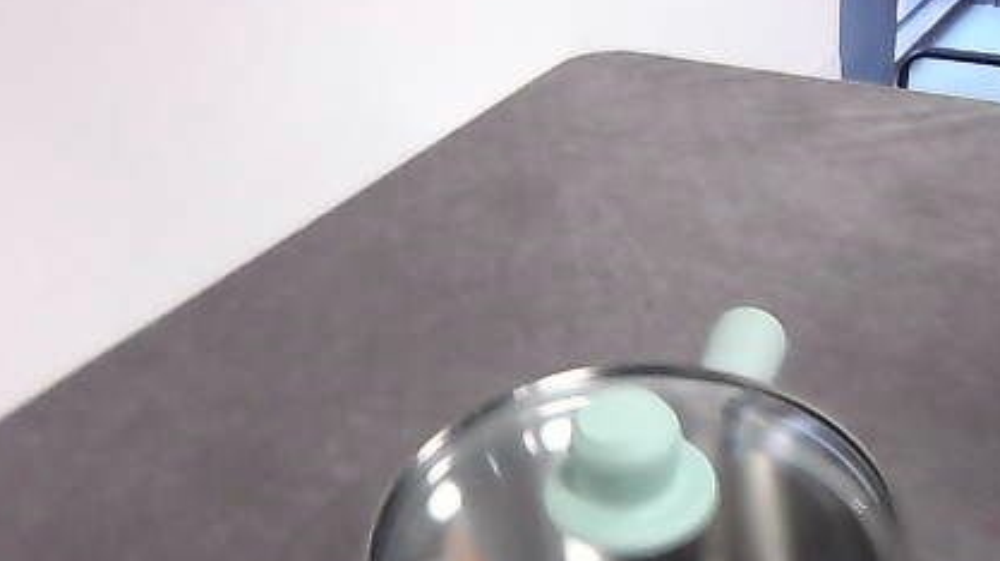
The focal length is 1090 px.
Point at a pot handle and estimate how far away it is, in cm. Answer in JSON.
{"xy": [747, 341], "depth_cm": 43.7}
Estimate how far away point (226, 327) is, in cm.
70.5
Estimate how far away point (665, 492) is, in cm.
30.2
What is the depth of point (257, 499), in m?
0.568
